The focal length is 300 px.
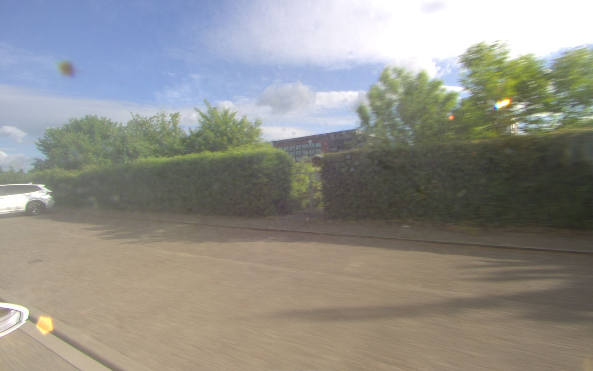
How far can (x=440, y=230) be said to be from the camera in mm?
7575

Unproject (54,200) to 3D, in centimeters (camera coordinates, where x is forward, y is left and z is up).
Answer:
(1688, 1352, -51)

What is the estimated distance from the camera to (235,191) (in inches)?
430

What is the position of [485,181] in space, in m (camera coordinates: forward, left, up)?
(7.17, -4.47, 0.21)

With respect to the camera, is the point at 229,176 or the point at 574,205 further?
the point at 229,176

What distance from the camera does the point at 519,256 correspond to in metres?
5.24

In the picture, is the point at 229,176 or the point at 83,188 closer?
the point at 229,176

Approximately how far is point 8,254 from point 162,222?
4503 millimetres

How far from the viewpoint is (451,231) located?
737 cm

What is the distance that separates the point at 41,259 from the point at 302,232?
5895mm

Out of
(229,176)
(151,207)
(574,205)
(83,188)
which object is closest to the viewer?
(574,205)

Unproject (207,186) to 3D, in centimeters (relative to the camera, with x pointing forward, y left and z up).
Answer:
(1182, 348, 16)

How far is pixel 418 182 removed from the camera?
7.99 metres

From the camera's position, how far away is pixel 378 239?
270 inches

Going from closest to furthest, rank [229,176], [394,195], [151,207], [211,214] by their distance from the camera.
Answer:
1. [394,195]
2. [229,176]
3. [211,214]
4. [151,207]

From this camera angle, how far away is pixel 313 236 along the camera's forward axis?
306 inches

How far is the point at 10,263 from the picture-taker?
20.8 ft

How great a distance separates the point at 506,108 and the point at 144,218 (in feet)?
42.2

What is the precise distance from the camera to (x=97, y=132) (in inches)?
1439

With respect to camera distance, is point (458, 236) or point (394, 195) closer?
point (458, 236)

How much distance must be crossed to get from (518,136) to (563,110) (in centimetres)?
111

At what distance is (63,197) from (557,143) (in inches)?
1000

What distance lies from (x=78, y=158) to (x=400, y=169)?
30479 mm
